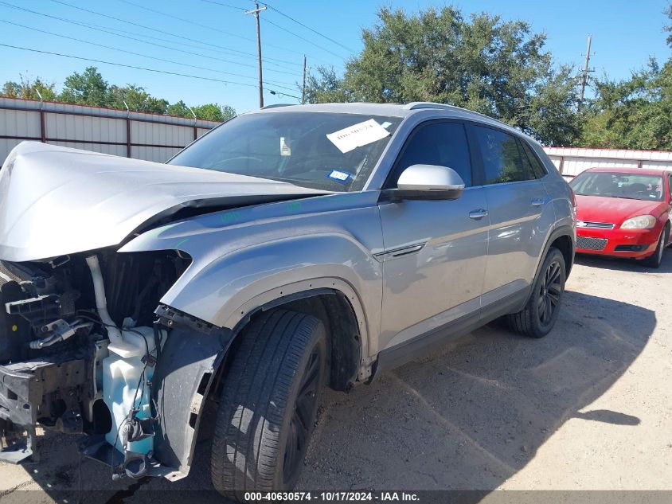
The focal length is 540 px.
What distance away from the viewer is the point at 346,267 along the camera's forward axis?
2.48 metres

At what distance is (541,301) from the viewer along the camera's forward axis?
4.90m

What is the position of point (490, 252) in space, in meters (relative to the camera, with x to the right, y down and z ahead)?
(1.07, 0.01, 3.73)

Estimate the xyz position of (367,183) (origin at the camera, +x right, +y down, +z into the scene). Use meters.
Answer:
(0.16, -0.36, 2.81)

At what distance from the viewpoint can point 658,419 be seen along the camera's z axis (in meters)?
3.62

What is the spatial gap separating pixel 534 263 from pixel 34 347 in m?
3.75

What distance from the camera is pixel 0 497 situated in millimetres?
2407

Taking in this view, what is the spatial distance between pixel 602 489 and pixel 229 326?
7.25ft

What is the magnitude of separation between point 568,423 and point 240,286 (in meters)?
2.56

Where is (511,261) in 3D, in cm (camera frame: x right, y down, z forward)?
(132, 7, 407)

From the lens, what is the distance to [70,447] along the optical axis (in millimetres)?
2796

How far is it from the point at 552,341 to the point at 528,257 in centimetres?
109

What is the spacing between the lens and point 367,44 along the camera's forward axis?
33.1m

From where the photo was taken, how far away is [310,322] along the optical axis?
2338mm

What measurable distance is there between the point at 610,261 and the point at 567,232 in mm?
5035

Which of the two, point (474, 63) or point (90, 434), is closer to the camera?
point (90, 434)

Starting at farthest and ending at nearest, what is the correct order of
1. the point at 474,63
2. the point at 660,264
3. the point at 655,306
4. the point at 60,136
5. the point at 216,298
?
the point at 474,63
the point at 60,136
the point at 660,264
the point at 655,306
the point at 216,298

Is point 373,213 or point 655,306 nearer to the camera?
point 373,213

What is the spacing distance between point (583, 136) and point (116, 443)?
34385mm

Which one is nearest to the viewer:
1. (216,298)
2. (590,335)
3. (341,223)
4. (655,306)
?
(216,298)

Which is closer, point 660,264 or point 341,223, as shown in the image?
point 341,223

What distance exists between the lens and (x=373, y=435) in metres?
3.15

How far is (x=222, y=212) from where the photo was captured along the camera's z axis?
2.13 meters
